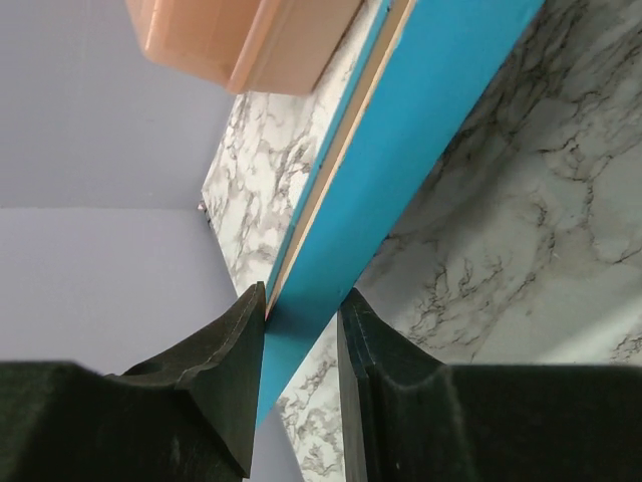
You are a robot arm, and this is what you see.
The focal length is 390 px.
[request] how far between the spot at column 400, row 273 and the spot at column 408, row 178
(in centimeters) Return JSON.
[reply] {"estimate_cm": 33.2}
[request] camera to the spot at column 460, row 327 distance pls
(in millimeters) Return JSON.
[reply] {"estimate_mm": 363}
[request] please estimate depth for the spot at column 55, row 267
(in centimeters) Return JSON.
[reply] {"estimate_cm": 66.1}
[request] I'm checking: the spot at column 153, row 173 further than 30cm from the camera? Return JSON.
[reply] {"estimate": true}
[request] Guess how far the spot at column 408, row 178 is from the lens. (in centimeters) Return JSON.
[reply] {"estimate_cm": 9.4}
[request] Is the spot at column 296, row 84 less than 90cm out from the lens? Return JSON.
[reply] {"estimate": true}
